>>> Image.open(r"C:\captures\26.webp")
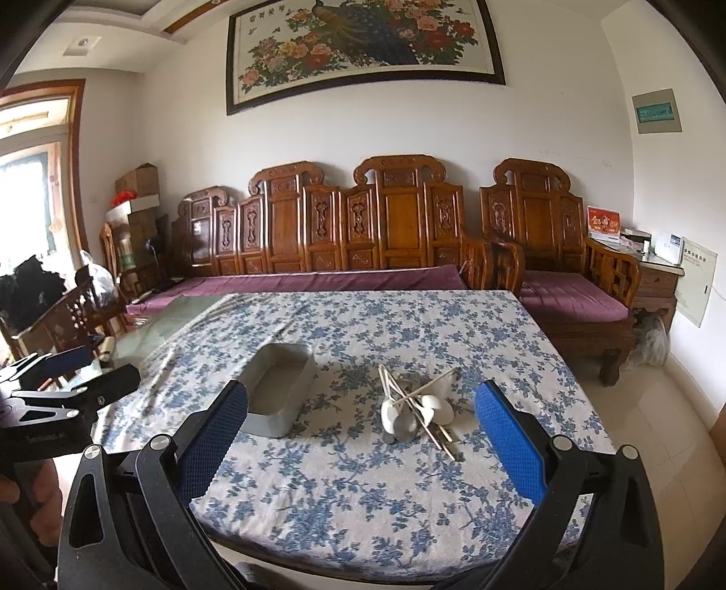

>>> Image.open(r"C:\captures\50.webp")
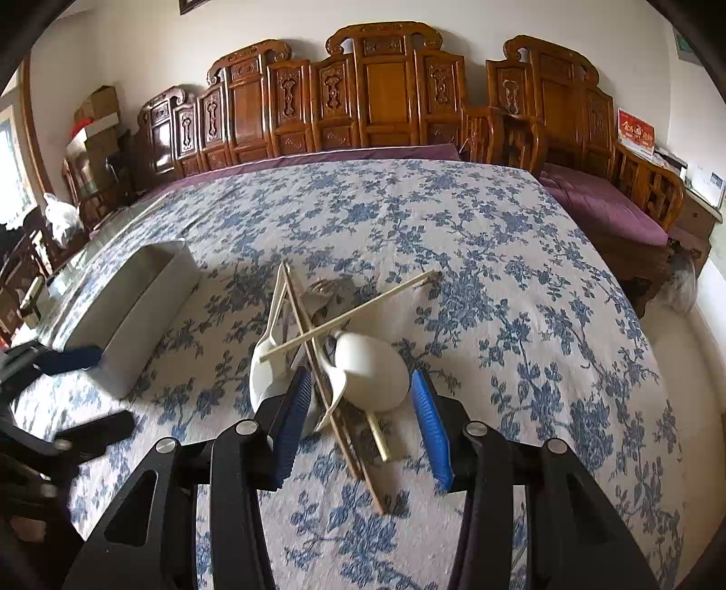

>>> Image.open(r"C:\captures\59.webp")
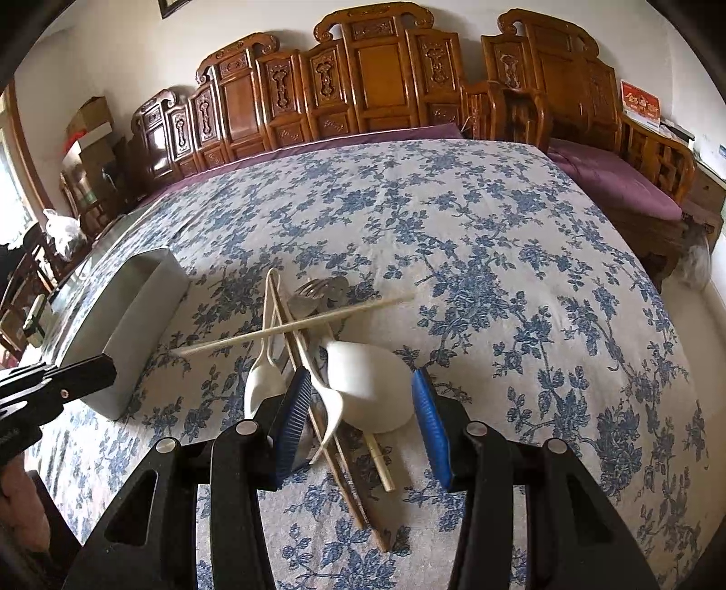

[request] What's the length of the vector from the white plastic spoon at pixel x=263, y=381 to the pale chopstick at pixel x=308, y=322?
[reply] 0.056 m
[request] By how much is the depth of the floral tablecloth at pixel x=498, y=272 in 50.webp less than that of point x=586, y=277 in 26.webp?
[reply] 0.964 m
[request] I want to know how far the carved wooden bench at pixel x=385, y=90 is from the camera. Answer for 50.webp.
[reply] 0.951 m
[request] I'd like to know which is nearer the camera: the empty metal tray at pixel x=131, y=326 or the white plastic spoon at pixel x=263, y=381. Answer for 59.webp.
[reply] the white plastic spoon
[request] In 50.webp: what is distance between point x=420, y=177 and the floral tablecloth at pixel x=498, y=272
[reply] 0.296 m
